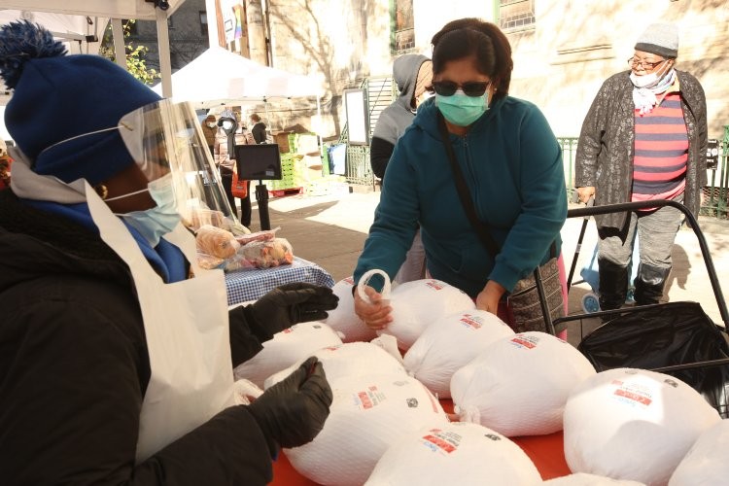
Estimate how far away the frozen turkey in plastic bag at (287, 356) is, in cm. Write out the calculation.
Edges: (237, 379), (330, 326)
Physical span ≈ 31.7 cm
Span in pixels = √((330 - 237)² + (379 - 326)²) = 107 px
Focal length ≈ 610 px
Depth = focal length × physical span / span in pixels = 610 × 31.7 / 107 = 180.7 cm
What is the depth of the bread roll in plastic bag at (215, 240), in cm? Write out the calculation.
Edges: (195, 234), (239, 247)
Physical span ≈ 24.0 cm
Span in pixels = √((239 - 195)² + (247 - 234)²) = 46 px
Depth = focal length × physical span / span in pixels = 610 × 24.0 / 46 = 318.3 cm
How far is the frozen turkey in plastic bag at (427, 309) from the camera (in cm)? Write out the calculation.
Edges: (382, 332), (455, 287)
Physical span ≈ 28.0 cm
Span in pixels = √((455 - 382)² + (332 - 287)²) = 86 px
Depth = focal length × physical span / span in pixels = 610 × 28.0 / 86 = 198.6 cm
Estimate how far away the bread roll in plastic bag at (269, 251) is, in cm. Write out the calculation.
Edges: (241, 257), (292, 249)
Physical span ≈ 28.0 cm
Span in pixels = √((292 - 241)² + (257 - 249)²) = 52 px
Depth = focal length × physical span / span in pixels = 610 × 28.0 / 52 = 328.5 cm
